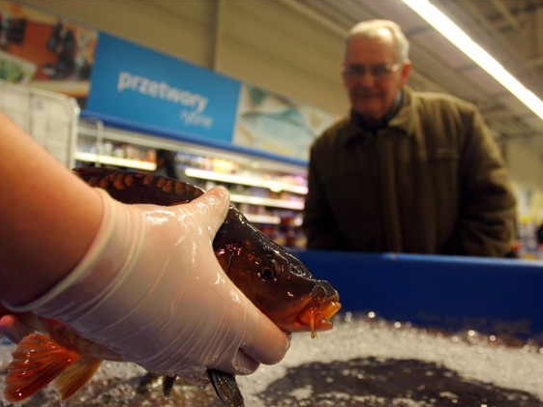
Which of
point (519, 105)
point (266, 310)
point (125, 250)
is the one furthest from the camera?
point (519, 105)

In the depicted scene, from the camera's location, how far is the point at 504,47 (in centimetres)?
710

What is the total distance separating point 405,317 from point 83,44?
449 centimetres

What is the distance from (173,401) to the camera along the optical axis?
3.65ft

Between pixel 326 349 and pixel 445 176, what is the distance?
43.0 inches

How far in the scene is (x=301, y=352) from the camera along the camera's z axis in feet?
5.12

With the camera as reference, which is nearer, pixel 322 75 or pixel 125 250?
pixel 125 250

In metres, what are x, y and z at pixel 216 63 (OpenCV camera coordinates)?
(-0.87, -2.21, 6.78)

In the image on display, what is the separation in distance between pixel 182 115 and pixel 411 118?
3841 millimetres

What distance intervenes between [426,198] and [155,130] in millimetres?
3185

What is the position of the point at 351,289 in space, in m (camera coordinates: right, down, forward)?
(0.35, 0.37, 1.86)

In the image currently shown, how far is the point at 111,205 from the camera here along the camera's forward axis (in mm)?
568

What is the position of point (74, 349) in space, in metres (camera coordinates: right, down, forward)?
(-0.40, 0.30, 0.88)

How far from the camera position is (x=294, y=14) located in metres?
7.75

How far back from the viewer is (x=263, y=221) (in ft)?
21.0

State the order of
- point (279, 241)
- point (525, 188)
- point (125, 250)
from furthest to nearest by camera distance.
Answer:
point (525, 188)
point (279, 241)
point (125, 250)

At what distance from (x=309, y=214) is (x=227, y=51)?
530 centimetres

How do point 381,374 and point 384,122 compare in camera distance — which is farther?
point 384,122

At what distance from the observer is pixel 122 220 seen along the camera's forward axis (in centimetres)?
57

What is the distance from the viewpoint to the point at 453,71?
28.3 feet

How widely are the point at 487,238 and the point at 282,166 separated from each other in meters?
4.55

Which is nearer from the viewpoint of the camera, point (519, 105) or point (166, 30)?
point (166, 30)

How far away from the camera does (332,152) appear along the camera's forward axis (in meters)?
2.37
